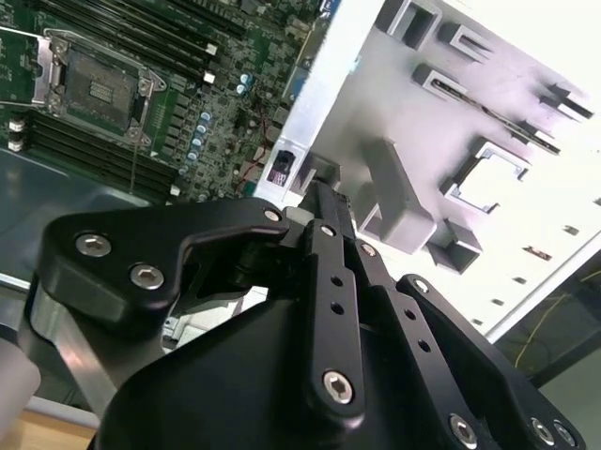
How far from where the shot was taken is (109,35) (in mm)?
299

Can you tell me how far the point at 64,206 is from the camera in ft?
1.080

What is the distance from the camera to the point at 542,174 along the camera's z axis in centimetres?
37.1

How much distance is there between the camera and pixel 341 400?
0.202 feet

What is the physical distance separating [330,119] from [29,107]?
0.901 ft

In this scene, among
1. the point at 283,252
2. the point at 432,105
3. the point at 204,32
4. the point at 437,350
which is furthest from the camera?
the point at 432,105

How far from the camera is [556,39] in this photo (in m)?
0.304

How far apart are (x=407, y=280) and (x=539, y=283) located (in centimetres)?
42.4

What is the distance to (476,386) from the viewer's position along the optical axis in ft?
0.302

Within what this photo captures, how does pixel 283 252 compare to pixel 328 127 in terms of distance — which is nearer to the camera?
pixel 283 252

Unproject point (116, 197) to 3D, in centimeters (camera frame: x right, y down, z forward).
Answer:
(-18.4, -2.6, 37.3)

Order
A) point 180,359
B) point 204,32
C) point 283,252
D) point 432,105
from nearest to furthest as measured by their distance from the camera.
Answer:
point 180,359
point 283,252
point 204,32
point 432,105

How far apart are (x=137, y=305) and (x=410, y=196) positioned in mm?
222

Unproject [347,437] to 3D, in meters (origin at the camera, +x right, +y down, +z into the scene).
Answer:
(0.008, 0.036, 0.061)

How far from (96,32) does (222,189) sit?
16.7 cm

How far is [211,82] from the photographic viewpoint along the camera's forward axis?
0.299 m

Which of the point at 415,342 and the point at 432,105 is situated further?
the point at 432,105

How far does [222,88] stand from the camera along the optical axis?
1.048 ft

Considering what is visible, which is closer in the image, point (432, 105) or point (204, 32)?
point (204, 32)

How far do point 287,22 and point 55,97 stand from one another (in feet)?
0.698

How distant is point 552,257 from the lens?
0.424 m

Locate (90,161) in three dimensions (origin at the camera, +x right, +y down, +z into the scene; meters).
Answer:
(-0.203, -0.060, 0.359)

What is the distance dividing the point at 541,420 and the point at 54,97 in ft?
1.288
